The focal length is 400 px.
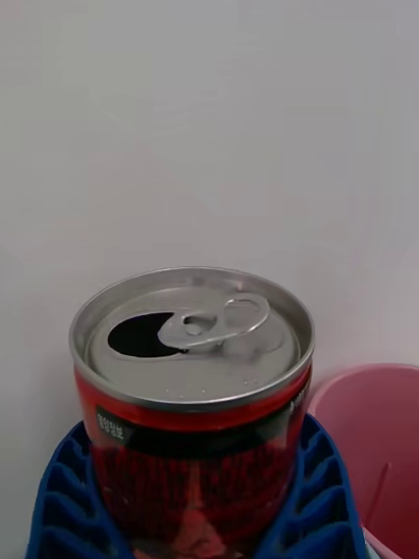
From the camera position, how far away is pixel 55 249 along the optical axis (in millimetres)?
141

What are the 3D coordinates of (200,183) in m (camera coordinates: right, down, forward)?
(-0.004, -0.040, 0.166)

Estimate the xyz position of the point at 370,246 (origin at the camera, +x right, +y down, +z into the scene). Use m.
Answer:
(0.105, -0.022, 0.264)

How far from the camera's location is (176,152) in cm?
15.7

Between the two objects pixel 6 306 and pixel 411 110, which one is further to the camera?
pixel 411 110

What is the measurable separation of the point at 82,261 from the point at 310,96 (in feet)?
0.416

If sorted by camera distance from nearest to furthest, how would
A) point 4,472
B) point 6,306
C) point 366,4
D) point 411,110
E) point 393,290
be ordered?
point 6,306 < point 4,472 < point 366,4 < point 411,110 < point 393,290

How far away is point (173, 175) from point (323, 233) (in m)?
0.108

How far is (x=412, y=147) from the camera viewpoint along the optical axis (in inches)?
9.90

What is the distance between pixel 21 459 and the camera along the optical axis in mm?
163

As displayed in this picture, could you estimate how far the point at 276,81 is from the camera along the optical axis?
0.560ft

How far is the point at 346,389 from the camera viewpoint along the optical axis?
0.982ft

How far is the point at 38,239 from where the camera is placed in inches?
5.42

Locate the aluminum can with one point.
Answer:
[195,405]

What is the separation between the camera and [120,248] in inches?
6.11

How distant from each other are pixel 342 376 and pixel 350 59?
0.682 ft

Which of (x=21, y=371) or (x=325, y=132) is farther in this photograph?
(x=325, y=132)

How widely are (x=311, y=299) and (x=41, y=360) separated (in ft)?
0.521
